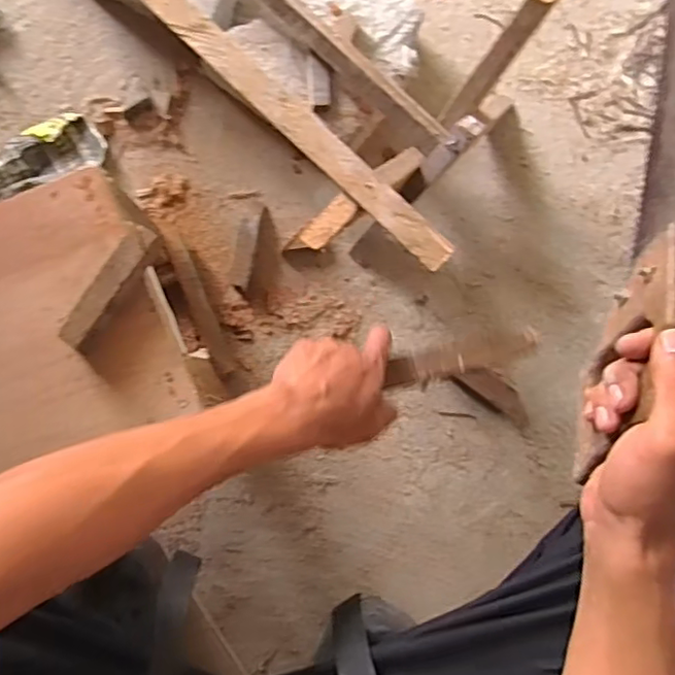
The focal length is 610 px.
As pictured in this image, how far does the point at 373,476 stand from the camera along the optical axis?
2.292 ft

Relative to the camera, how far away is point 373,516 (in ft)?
2.287

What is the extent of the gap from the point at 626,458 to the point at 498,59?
418mm

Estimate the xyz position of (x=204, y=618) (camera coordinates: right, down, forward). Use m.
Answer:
(-0.147, 0.307, 0.664)

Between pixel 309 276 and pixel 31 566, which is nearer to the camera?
pixel 31 566

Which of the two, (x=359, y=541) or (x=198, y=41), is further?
(x=359, y=541)

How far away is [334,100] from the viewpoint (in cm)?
66.2

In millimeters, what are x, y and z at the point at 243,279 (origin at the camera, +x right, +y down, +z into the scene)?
(-108, -66, 683)

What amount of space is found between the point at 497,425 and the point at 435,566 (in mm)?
173

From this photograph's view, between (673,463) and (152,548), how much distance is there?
501 mm

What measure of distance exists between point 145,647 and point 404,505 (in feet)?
1.230

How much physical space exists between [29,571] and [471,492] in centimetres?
51.2

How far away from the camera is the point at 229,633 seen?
0.669m

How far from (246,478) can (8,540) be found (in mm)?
413

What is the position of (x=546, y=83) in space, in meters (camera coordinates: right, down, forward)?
(0.251, -0.307, 0.748)

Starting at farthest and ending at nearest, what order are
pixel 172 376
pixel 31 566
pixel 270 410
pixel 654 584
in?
pixel 172 376 → pixel 270 410 → pixel 654 584 → pixel 31 566

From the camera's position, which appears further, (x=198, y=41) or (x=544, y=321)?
(x=544, y=321)

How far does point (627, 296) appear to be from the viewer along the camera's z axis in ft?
1.246

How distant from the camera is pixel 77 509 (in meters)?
0.317

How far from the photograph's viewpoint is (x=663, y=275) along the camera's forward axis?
0.347 meters

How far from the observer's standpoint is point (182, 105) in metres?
0.718

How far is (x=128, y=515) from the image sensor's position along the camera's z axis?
345 mm

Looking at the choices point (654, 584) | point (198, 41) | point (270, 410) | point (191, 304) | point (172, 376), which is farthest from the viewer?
point (191, 304)
